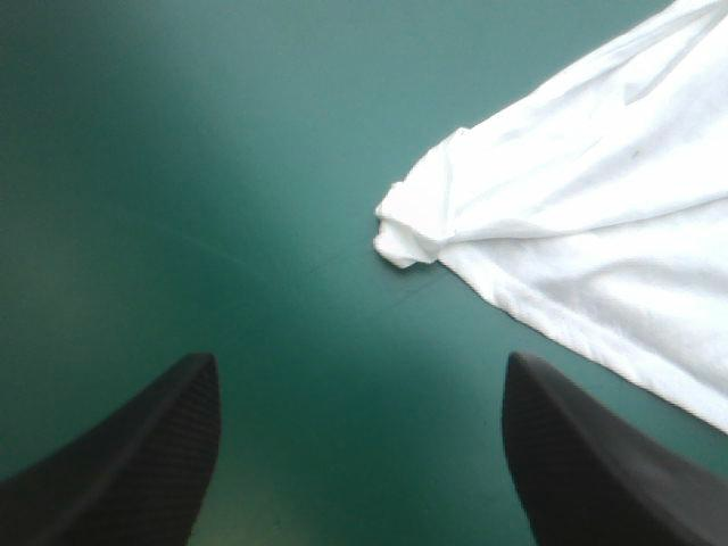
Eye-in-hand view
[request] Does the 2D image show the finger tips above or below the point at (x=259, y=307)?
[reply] below
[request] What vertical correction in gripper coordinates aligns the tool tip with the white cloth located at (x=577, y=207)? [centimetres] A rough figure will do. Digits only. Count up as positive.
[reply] -2
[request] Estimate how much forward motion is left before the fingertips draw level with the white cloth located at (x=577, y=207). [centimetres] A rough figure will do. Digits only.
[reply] 20
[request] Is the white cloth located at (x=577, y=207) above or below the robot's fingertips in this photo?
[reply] above
